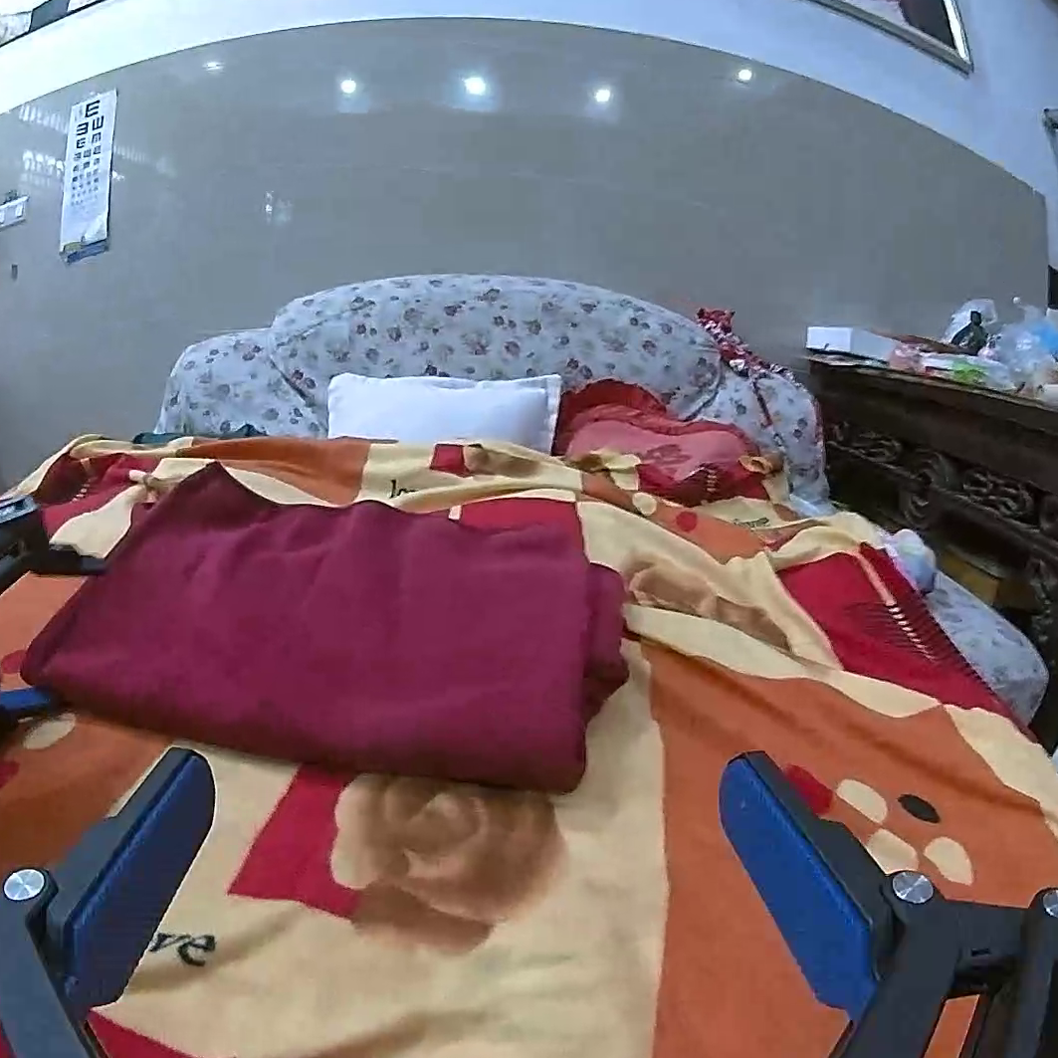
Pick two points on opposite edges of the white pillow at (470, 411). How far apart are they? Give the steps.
Real size ≈ 39.8 cm
Edge pixels: (329, 408), (557, 414)
Size in pixels = sqrt((557 - 329)^2 + (414 - 408)^2) = 228 px
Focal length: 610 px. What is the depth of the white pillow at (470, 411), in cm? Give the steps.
Distance from the camera = focal length * real size / size in pixels = 610 * 39.8 / 228 = 106.5 cm
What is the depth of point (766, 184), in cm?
117.0
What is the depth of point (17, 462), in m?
1.483
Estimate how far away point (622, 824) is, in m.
0.266
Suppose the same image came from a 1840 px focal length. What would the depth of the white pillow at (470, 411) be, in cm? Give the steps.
Distance from the camera = focal length * real size / size in pixels = 1840 * 39.8 / 228 = 321.2 cm
